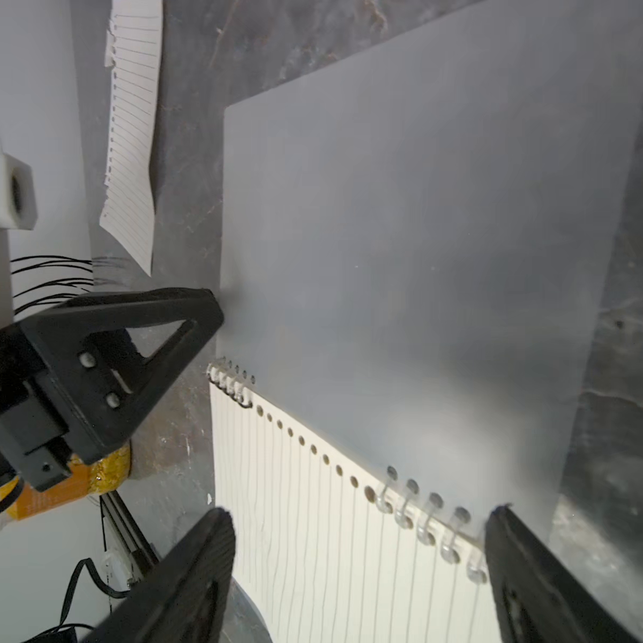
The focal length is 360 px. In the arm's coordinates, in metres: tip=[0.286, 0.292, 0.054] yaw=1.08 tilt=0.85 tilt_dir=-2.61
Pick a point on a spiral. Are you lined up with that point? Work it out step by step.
Spiral: pixel (426, 533)
Going straight down, the gripper lands at: (450, 467)
Offset right in the picture: about -0.008 m
Offset up in the picture: about -0.026 m
Picture right, in the arm's axes = (cos(yaw), sin(yaw)) = (cos(1.08), sin(1.08)) = (0.471, 0.882)
Picture up, in the arm's axes = (-sin(yaw), cos(yaw)) = (-0.882, 0.471)
Move = offset right * picture right + offset up * picture up = -0.008 * (0.471, 0.882) + (-0.026) * (-0.882, 0.471) = (0.019, -0.019) m
New position = tip + move = (0.286, 0.292) + (0.019, -0.019) = (0.305, 0.273) m
Length of the move = sqrt(0.019^2 + (-0.019)^2) = 0.027 m
Lined up (within 0.02 m)? 0.027 >= 0.02, so no
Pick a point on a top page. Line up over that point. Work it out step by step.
Top page: pixel (330, 546)
Going straight down, the gripper lands at: (450, 467)
Offset right in the picture: about -0.064 m
Offset up in the picture: about -0.058 m
Picture right, in the arm's axes = (cos(yaw), sin(yaw)) = (cos(1.08), sin(1.08)) = (0.471, 0.882)
Picture up, in the arm's axes = (-sin(yaw), cos(yaw)) = (-0.882, 0.471)
Move = offset right * picture right + offset up * picture up = -0.064 * (0.471, 0.882) + (-0.058) * (-0.882, 0.471) = (0.021, -0.084) m
New position = tip + move = (0.286, 0.292) + (0.021, -0.084) = (0.307, 0.208) m
Length of the move = sqrt(0.021^2 + (-0.084)^2) = 0.087 m
Lined up to begin with (within 0.02 m)? 0.087 >= 0.02, so no
